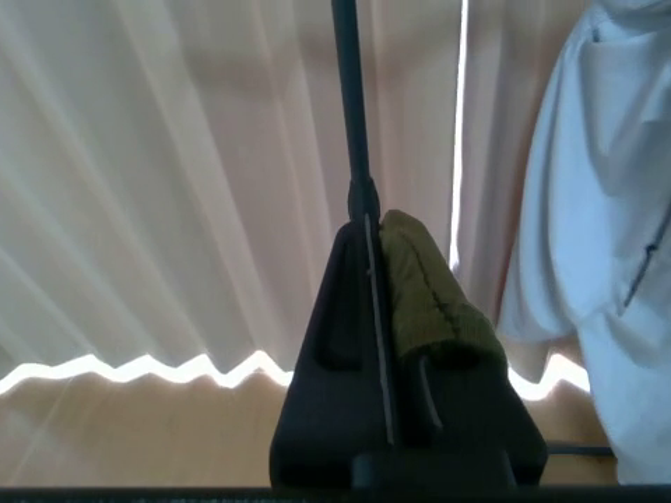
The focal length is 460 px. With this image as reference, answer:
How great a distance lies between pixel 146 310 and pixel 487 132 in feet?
2.766

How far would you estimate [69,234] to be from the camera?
909 millimetres

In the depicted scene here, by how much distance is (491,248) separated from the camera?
33.65 inches

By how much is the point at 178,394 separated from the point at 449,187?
0.930 m

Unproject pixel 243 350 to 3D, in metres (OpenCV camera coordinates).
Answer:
(-0.236, 0.253, 1.184)

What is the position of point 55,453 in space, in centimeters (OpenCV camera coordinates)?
(-70.9, 51.2, 116.2)

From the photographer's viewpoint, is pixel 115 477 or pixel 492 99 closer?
pixel 492 99

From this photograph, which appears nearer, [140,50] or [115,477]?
[140,50]

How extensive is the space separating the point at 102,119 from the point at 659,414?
0.880m

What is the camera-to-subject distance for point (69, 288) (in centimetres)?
103.7

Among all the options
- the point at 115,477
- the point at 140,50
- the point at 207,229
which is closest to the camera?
the point at 140,50

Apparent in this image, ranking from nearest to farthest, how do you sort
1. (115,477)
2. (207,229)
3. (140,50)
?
1. (140,50)
2. (207,229)
3. (115,477)

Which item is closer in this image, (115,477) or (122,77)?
(122,77)

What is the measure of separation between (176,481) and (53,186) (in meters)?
0.722

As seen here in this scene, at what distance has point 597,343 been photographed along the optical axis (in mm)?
603

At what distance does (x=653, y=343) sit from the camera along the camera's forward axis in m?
0.520

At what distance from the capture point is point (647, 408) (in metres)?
0.560

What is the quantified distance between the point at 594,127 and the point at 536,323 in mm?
383

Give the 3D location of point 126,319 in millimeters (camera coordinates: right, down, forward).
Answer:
(-502, 162, 1106)

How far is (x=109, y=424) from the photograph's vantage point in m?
1.204

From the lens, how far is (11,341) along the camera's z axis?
1216mm

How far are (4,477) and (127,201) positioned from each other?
32.85 inches

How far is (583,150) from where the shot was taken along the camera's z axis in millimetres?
576
